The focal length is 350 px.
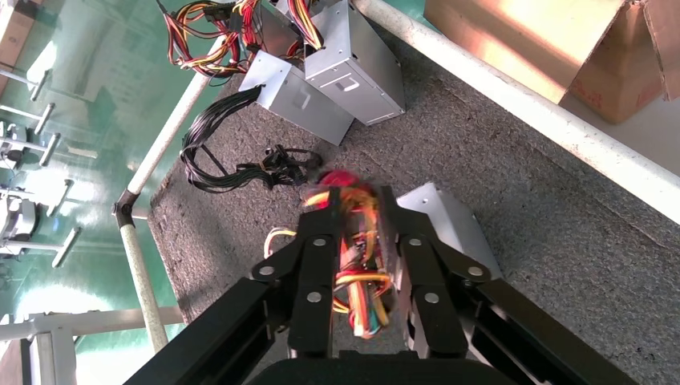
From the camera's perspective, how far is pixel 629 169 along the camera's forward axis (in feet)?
0.99

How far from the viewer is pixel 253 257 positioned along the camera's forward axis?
0.63 meters

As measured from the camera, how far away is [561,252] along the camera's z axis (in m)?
0.36

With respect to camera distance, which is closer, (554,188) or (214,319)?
(214,319)

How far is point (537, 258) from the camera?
0.37 metres

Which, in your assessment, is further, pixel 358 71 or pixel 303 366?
pixel 358 71

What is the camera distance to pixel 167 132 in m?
0.78

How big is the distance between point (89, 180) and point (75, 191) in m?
0.30

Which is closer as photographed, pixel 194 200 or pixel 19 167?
pixel 194 200

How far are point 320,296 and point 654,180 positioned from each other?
0.34 m

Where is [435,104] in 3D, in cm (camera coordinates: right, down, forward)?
(13.0, -12.6, 48.0)

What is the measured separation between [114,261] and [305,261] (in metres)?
3.42

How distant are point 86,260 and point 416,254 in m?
3.96

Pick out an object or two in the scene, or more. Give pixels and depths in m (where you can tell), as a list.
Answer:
- power supply [449, 224]
- table [561, 233]: 0.366 m

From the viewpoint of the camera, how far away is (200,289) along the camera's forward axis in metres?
0.71

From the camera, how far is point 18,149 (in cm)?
443.4

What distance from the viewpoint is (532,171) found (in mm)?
394

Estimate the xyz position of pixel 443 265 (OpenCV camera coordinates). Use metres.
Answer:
(0.033, 0.022, 0.111)
